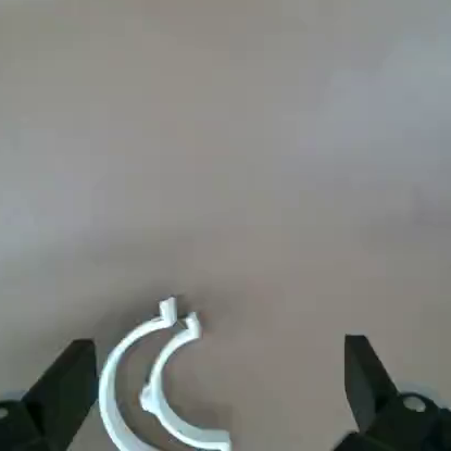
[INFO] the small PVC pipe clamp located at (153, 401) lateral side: left
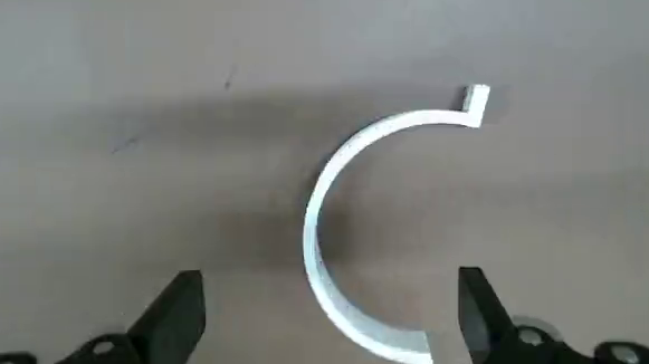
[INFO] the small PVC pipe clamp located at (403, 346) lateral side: right
